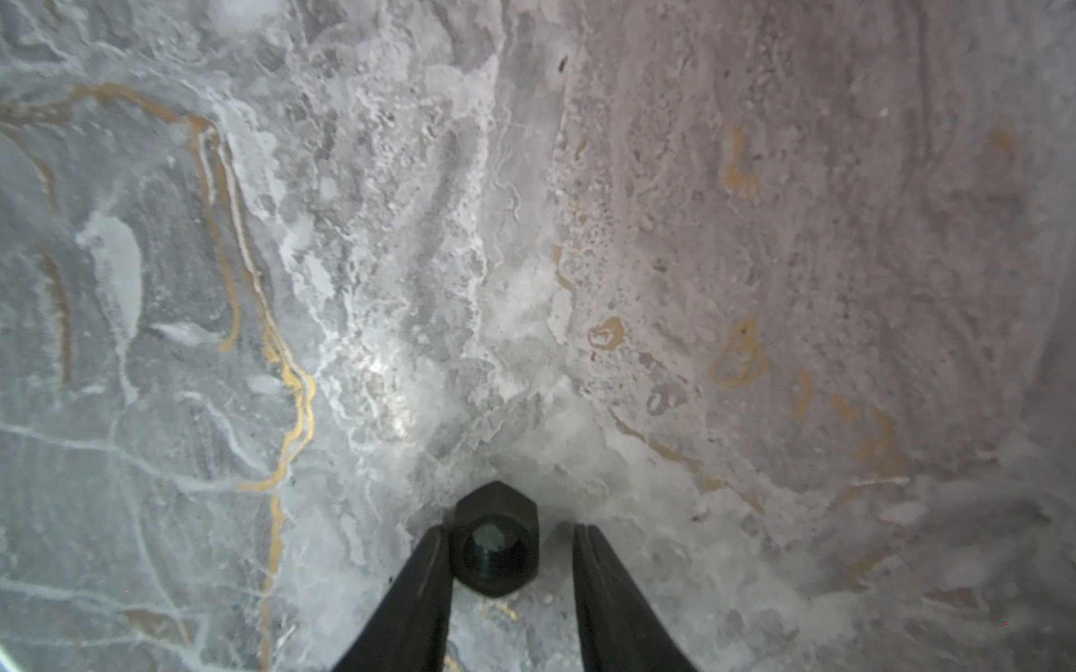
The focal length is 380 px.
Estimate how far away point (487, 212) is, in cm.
8.7
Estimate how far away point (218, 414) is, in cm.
9.2
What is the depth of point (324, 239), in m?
0.088
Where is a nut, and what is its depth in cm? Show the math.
Position in the image: (495, 516)
Opposite edges: (450, 539), (538, 539)
Apparent size = 538 - 450 = 88 px
Physical size ≈ 2.1 cm
Depth = focal length × physical size / apparent size = 380 × 2.1 / 88 = 9.1 cm
